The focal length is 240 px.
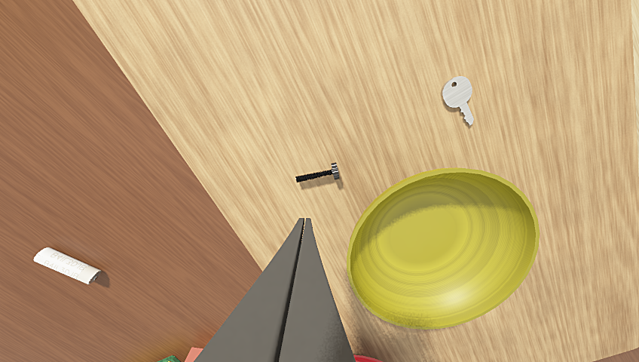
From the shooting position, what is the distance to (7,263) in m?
0.24

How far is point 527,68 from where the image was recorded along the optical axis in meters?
0.19

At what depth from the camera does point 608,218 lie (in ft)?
0.76

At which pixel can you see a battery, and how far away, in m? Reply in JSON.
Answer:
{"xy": [67, 265], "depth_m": 0.230}

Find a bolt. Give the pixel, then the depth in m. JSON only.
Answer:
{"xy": [319, 174], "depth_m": 0.205}

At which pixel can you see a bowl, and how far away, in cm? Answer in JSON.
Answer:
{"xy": [442, 248], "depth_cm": 23.7}

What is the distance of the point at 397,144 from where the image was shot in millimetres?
206

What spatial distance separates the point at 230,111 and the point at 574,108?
278 mm

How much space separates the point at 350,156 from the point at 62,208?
266 millimetres

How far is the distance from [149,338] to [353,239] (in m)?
0.27

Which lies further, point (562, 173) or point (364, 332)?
point (364, 332)

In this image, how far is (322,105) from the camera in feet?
0.64

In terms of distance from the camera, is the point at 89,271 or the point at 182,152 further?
the point at 89,271

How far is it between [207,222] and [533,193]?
0.991ft

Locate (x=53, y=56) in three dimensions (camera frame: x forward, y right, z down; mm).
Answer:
(181, -198, -92)

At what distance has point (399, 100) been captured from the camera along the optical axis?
0.637 ft

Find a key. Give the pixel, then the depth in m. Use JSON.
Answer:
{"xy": [458, 96], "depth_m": 0.190}

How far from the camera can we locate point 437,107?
7.73 inches

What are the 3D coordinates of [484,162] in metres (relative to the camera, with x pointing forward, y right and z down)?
(0.212, 0.144, -0.016)

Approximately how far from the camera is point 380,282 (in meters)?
0.23

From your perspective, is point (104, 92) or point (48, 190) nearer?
point (104, 92)
